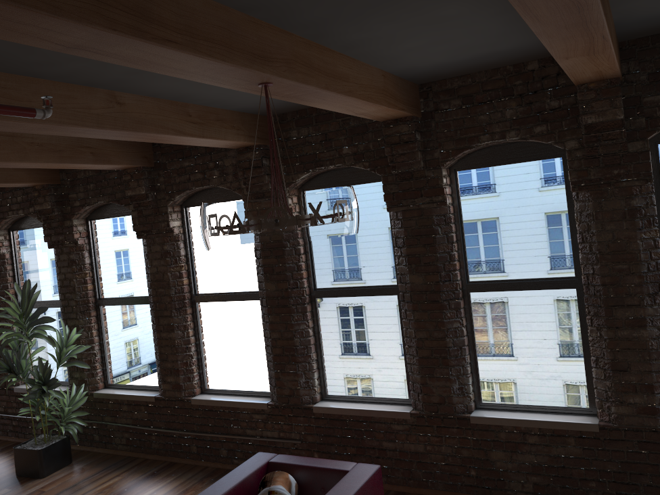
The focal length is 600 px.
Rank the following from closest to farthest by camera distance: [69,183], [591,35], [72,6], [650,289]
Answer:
[72,6]
[591,35]
[650,289]
[69,183]

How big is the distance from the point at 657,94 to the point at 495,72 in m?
1.11

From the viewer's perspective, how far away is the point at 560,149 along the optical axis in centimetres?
451

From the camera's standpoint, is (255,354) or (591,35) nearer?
(591,35)

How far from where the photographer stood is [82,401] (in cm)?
690

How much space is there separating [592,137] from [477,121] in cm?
85

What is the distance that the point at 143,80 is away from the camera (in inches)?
146

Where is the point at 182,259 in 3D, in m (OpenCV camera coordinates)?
(-1.55, 0.12, 6.31)

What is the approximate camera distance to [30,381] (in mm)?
6384

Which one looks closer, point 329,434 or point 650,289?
point 650,289

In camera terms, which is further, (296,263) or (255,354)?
(255,354)

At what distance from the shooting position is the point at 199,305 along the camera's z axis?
6.36 m

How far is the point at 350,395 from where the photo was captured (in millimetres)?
5610

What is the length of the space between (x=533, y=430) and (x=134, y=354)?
4375 millimetres

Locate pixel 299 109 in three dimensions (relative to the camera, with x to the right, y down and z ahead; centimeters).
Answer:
(-27, -123, 529)

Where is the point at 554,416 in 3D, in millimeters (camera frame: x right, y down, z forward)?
(1734, 1298, 4692)

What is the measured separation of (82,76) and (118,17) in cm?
160

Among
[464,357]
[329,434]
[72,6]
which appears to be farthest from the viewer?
[329,434]

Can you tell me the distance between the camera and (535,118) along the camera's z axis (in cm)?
438

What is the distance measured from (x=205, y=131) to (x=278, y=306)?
1852 millimetres

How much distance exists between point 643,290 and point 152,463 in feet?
16.7

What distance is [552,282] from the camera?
4.65m

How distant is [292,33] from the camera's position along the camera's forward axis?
3.08 meters
